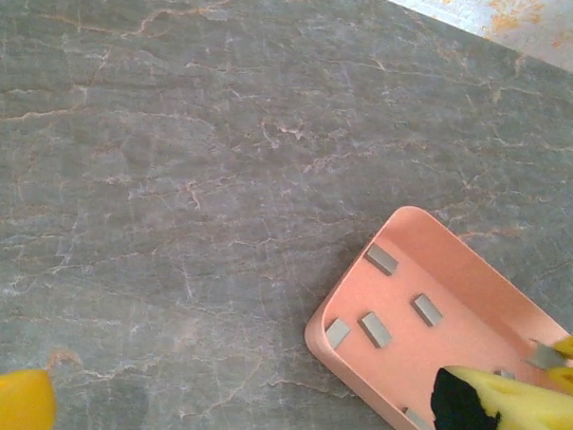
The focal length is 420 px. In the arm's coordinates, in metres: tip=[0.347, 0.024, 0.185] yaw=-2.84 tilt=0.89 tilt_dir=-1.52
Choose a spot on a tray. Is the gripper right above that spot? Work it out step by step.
Tray: pixel (453, 330)
Where the gripper would land: (158, 404)
Offset right in the picture ≈ 0.219 m
Offset up in the picture ≈ 0.053 m
Picture right, in the arm's axes = (cos(yaw), sin(yaw)) = (cos(-2.84), sin(-2.84)) = (-0.955, -0.297)
Picture up, in the arm's axes = (-sin(yaw), cos(yaw)) = (0.297, -0.955)
Move = offset right · picture right + offset up · picture up = 0.219 · (-0.955, -0.297) + 0.053 · (0.297, -0.955) = (-0.193, -0.116) m
New position = tip + move = (0.347, 0.024) + (-0.193, -0.116) = (0.154, -0.092) m
Distance to move = √((-0.193)² + (-0.116)²) = 0.225 m
Lined up (within 0.02 m)? 0.225 ≥ 0.02, so no
